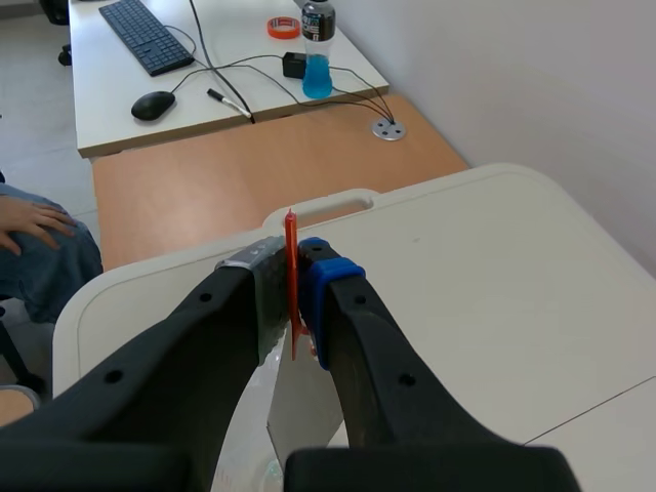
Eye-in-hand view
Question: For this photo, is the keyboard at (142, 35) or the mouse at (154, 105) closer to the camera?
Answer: the mouse

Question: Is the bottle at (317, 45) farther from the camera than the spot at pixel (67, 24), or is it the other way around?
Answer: the spot at pixel (67, 24)

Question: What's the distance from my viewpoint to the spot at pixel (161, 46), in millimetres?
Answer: about 994 millimetres

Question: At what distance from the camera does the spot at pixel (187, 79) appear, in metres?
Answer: about 0.939 metres

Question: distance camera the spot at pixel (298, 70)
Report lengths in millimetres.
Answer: about 939 millimetres

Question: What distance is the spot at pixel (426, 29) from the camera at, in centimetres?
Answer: about 80.9 centimetres

